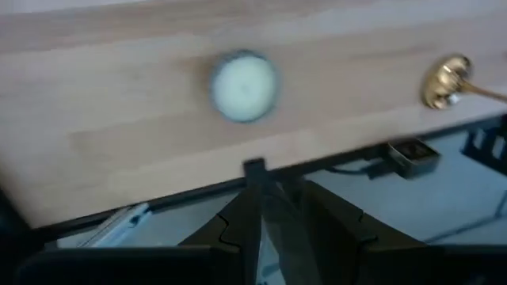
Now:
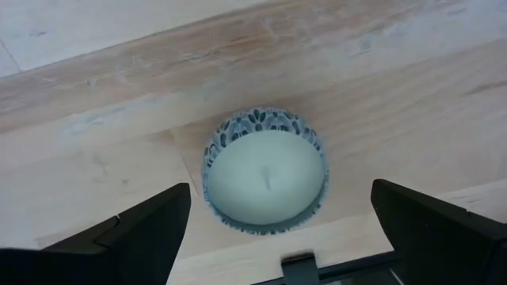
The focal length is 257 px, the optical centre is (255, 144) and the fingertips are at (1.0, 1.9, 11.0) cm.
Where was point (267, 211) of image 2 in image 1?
[243, 111]
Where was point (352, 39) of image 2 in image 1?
[293, 18]
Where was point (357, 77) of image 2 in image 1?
[295, 40]
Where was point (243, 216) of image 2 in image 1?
[230, 112]
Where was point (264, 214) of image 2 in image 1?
[240, 113]
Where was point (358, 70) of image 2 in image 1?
[296, 37]
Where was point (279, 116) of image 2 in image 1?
[256, 51]
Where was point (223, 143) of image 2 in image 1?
[226, 62]
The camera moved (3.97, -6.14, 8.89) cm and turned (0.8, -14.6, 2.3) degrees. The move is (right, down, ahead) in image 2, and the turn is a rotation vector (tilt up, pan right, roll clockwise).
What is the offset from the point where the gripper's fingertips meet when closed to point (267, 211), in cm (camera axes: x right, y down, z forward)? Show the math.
Same point in image 1: (243, 111)
Lens distortion: small
Corrected for the turn = (243, 111) rotated by (-0.8, 14.6, -2.3) degrees = (308, 113)
Parallax in y = 113 - 211 = -98 px
Pixels from centre = 113 - 144 = -31 px
Depth = (focal length * move down - pixels from centre * move ahead) / parallax = (257 * (-6.14) - (-31) * 8.89) / (-98) = (-1577.98 - (-275.59)) / (-98) = -1302.39 / (-98) = 13.3 cm
Right of the camera = (x - centre x) * depth / focal length = (267 - 255) * 13.3 / 257 = 0.6 cm
Down from the camera = (y - centre y) * depth / focal length = (211 - 144) * 13.3 / 257 = 3.5 cm
Offset = (right, down, depth) - fingertips = (0.6, 3.5, 13.3) - (1.0, 1.9, 11.0) = (-0.4, 1.6, 2.3) cm
Between the fingers? no
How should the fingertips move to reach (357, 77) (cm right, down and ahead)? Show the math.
Same point in image 1: (295, 40)
Lens distortion: small
Corrected for the turn = (295, 40) rotated by (-0.8, 14.6, -2.3) degrees = (361, 34)
Parallax in y = 34 - 77 = -43 px
Pixels from centre = 34 - 144 = -110 px
Depth = (focal length * move down - pixels from centre * move ahead) / parallax = (257 * (-6.14) - (-110) * 8.89) / (-43) = (-1577.98 - (-977.9)) / (-43) = -600.08 / (-43) = 14.0 cm
Right of the camera = (x - centre x) * depth / focal length = (357 - 255) * 14.0 / 257 = 5.6 cm
Down from the camera = (y - centre y) * depth / focal length = (77 - 144) * 14.0 / 257 = -3.6 cm
Offset = (right, down, depth) - fingertips = (5.6, -3.6, 14.0) - (1.0, 1.9, 11.0) = (4.6, -5.5, 3.0) cm
Between the fingers? no
